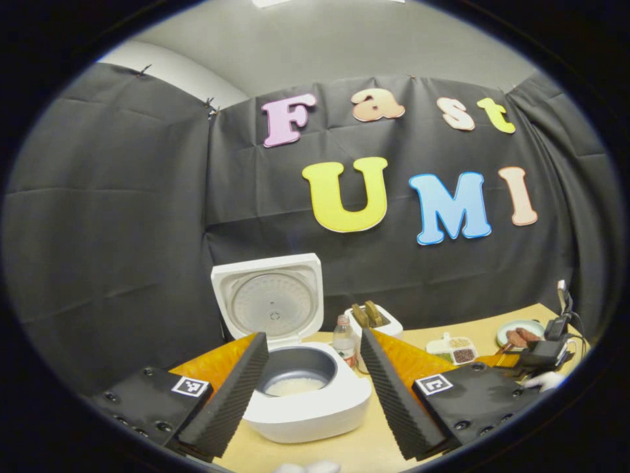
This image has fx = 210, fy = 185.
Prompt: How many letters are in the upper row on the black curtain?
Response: Four letters

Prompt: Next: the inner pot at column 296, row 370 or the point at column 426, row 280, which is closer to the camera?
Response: inner pot at column 296, row 370

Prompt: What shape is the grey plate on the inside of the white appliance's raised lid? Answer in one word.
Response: Round

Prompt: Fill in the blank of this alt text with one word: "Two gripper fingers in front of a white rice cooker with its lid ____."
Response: Open

